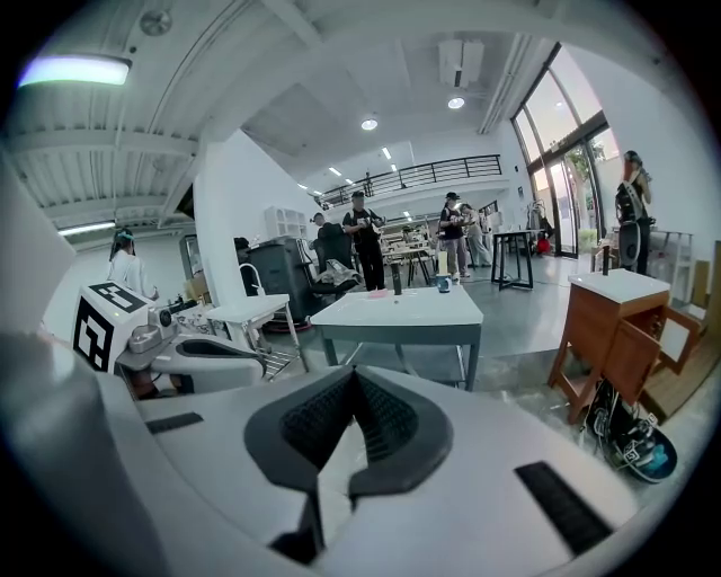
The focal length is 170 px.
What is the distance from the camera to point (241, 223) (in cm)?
242.5

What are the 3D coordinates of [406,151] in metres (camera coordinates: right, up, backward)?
(1.870, 5.378, -5.709)

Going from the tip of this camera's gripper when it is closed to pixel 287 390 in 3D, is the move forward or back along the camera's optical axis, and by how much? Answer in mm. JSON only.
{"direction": "back", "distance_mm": 34}

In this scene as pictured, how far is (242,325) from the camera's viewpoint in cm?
104.0

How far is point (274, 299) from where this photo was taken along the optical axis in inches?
52.12

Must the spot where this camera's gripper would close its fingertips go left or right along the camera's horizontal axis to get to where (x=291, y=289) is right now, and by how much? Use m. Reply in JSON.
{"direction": "left", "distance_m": 0.721}

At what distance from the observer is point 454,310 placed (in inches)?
22.70

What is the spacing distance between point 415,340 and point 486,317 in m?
1.255

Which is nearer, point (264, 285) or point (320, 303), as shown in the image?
point (264, 285)

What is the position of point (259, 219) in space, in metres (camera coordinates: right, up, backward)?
(-1.848, 1.221, -2.779)

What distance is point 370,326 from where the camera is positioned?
0.659 m

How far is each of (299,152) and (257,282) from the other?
23.381 feet

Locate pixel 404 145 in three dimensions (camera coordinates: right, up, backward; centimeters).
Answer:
(178.5, 548.1, -549.9)

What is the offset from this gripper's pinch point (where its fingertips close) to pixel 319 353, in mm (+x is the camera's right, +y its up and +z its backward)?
(-343, -540, -1297)

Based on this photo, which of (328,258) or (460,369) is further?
(328,258)

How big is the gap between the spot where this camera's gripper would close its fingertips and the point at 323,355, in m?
1.406

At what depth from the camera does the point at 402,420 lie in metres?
0.067

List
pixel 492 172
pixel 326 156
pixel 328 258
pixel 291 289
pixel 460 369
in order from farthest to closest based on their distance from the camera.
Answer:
pixel 326 156
pixel 492 172
pixel 328 258
pixel 291 289
pixel 460 369

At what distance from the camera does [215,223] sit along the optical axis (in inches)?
54.22

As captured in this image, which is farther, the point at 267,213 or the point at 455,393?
the point at 267,213

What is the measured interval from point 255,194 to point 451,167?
20.690ft

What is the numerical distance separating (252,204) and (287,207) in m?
0.954

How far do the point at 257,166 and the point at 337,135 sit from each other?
4.345 metres

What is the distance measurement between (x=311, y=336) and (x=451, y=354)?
134.9cm

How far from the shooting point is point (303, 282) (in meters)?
1.912

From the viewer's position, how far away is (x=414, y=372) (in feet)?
2.498

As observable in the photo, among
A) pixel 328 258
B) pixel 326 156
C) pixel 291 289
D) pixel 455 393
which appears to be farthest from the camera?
pixel 326 156
